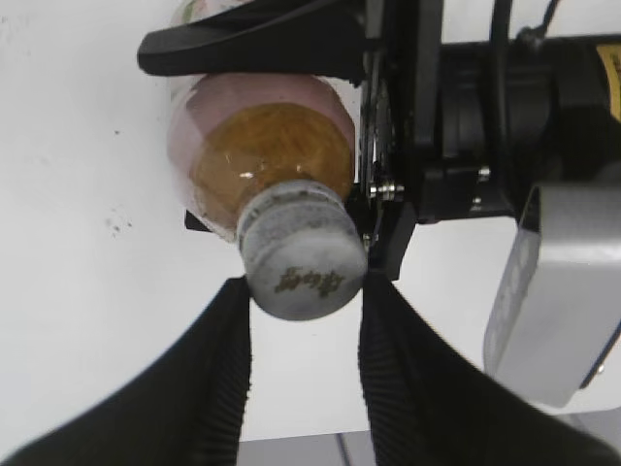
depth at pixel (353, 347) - 48cm
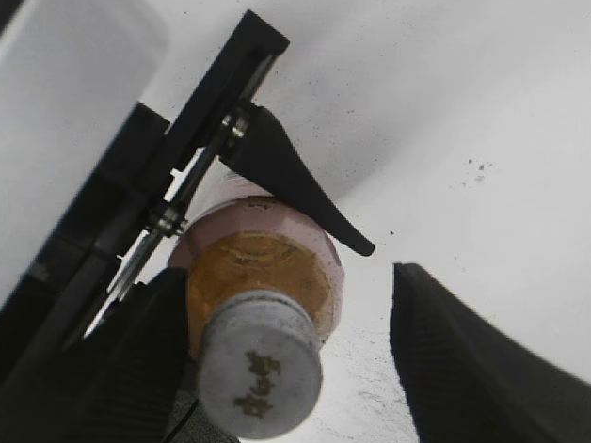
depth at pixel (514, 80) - 31cm
